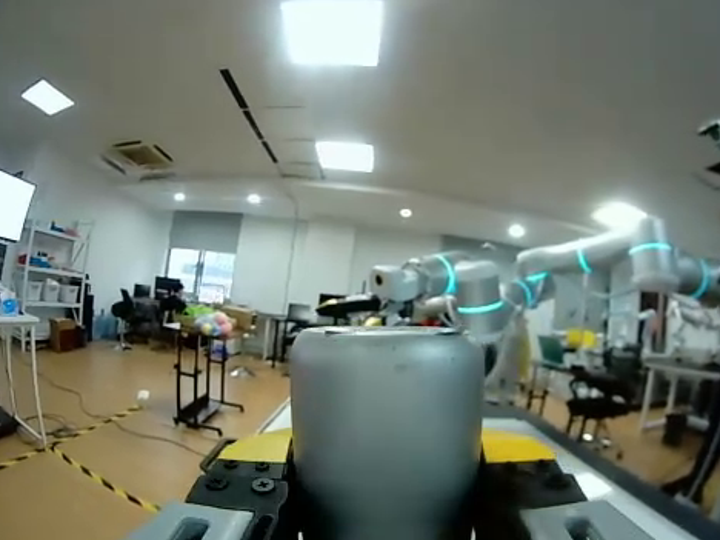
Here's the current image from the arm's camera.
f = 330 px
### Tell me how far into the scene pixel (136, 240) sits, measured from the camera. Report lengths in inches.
178.6 inches.

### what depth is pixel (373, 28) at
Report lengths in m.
1.538 meters.

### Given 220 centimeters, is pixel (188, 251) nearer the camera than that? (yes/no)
No.

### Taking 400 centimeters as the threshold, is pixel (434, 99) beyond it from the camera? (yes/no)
No.

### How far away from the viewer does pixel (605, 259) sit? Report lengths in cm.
67.9 centimeters.

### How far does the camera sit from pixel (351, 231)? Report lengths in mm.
5248 millimeters.

